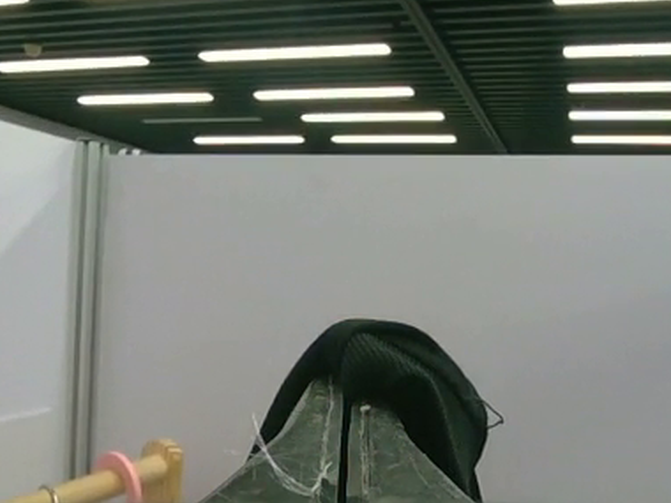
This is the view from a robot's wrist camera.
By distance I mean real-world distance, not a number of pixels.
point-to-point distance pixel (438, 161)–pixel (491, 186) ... 3 inches
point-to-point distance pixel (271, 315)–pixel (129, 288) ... 8 inches
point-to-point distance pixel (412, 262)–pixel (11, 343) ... 20 inches
